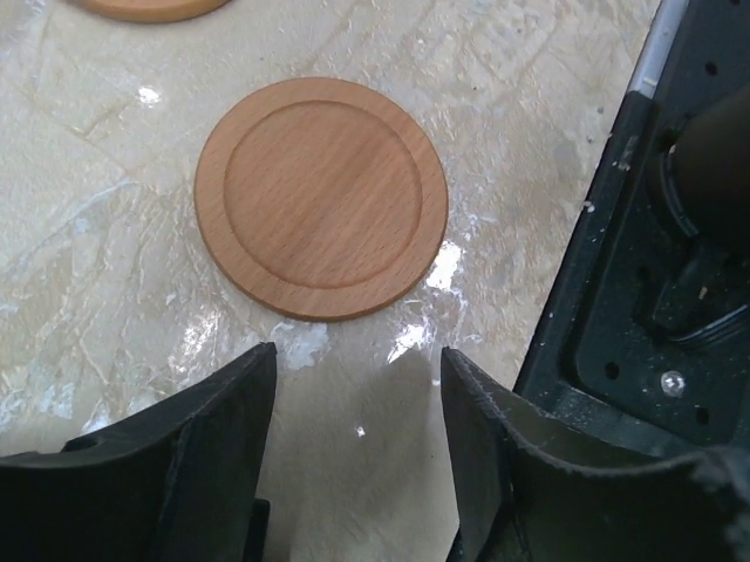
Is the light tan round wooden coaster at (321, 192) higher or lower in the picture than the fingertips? higher
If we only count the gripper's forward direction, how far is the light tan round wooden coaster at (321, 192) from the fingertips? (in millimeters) 55 millimeters
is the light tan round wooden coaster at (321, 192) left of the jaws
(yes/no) yes
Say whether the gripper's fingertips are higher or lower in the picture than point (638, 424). higher
